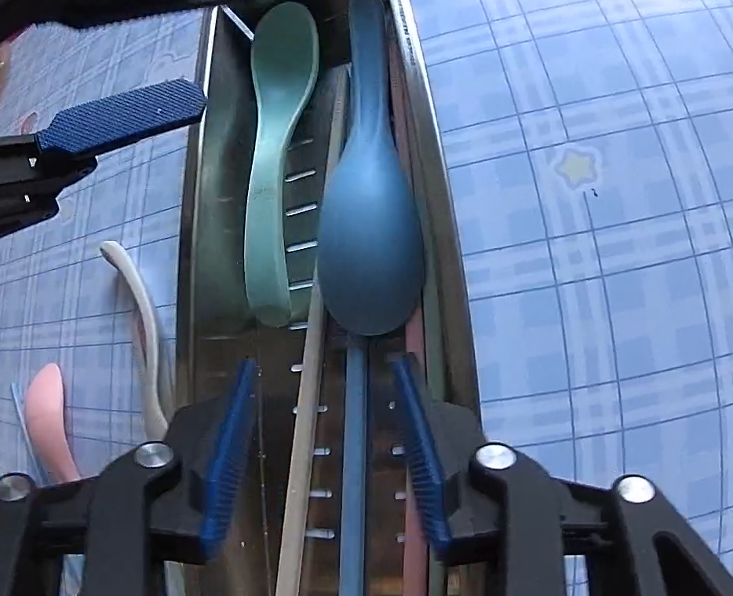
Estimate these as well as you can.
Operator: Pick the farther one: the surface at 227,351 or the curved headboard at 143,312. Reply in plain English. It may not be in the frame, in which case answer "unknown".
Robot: unknown
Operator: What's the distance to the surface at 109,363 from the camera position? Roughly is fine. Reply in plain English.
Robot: The surface at 109,363 sits about 22 centimetres away.
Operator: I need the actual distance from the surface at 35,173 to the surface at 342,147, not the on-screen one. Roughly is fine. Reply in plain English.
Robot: About 12 centimetres.
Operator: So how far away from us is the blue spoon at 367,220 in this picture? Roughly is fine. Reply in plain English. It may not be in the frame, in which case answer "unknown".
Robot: It's 15 centimetres away.
